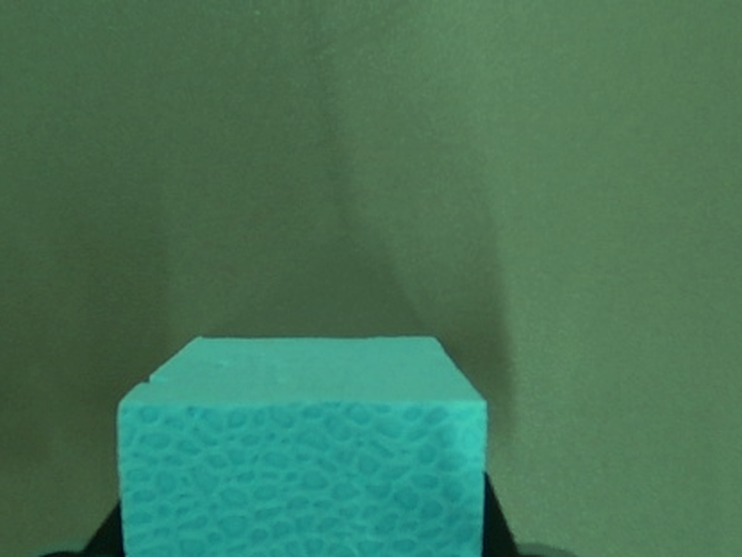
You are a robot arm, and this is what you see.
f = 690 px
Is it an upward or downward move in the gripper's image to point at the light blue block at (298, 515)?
Up.
